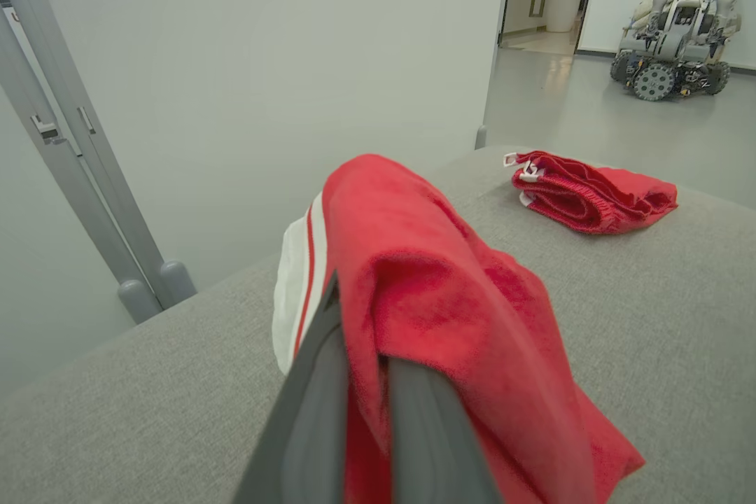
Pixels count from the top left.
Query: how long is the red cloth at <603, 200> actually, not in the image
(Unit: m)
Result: 0.173 m
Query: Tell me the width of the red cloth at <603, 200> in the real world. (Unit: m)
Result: 0.069 m
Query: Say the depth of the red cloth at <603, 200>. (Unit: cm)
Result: 33.9 cm
